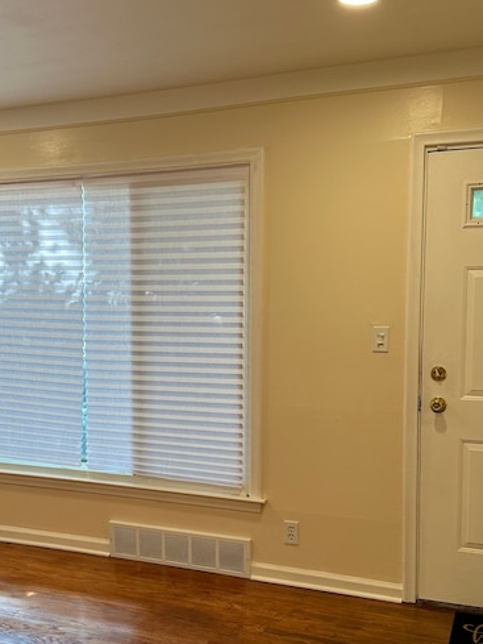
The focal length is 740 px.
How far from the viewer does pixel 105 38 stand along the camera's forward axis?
3.13 meters

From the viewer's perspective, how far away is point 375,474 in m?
3.65

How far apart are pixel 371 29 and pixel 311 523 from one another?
2.28m

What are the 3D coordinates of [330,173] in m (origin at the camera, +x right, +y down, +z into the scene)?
(0.43, -0.71, 3.72)

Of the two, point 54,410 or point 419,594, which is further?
point 54,410

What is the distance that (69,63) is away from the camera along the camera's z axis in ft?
11.3

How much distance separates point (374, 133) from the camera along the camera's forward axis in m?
3.65

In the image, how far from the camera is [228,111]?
3882 mm

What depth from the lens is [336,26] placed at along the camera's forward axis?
309 centimetres

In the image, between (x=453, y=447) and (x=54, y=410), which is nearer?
(x=453, y=447)

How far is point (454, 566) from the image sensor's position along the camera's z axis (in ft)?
11.6

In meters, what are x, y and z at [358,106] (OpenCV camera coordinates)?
(0.54, -1.01, 3.67)

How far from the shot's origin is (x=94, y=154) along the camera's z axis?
414 centimetres

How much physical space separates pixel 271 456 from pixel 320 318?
752mm

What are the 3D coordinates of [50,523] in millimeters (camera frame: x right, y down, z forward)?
(-1137, 1202, 4292)

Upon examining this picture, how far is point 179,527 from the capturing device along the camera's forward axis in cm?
401

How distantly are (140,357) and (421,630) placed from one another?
1.96m

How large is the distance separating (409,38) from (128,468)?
2549mm

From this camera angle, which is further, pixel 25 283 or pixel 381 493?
pixel 25 283

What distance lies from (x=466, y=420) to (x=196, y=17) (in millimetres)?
2108

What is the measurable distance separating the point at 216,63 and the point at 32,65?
2.79 feet
